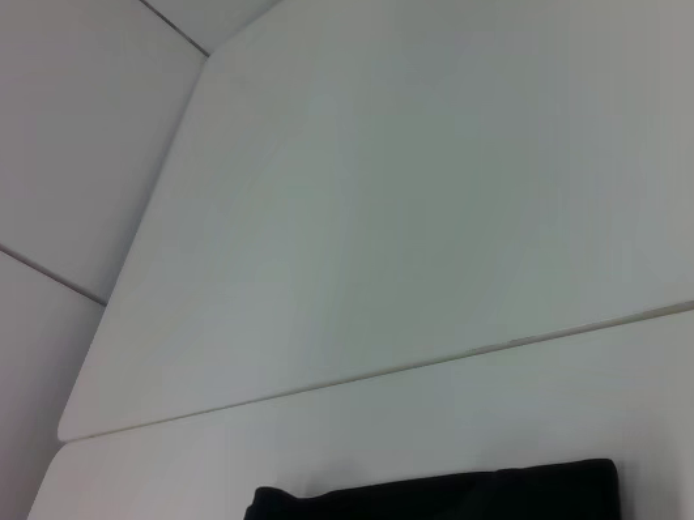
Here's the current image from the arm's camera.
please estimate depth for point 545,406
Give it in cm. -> Approximately 41.4 cm.
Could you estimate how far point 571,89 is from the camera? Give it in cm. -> Depth: 53.3 cm.
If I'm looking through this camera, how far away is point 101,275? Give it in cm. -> I'd estimate 95.6 cm.
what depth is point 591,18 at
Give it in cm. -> Its depth is about 55.9 cm.
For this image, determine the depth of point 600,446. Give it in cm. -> The depth is 38.0 cm.
